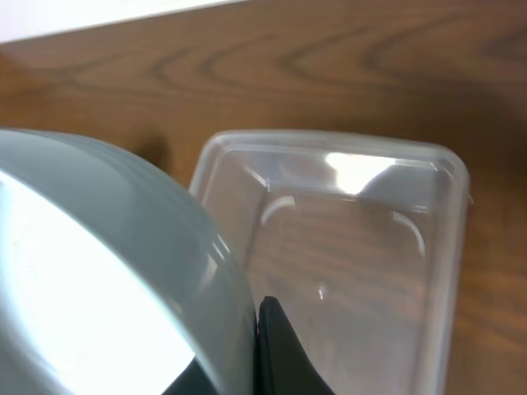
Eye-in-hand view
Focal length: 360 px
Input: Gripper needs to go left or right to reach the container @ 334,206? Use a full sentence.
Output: The side of the gripper that the container @ 334,206 is on is the right.
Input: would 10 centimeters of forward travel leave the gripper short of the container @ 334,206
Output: Yes
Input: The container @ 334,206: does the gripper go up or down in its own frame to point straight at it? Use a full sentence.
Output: In gripper coordinates, pointing straight at the container @ 334,206 requires the gripper to move down.
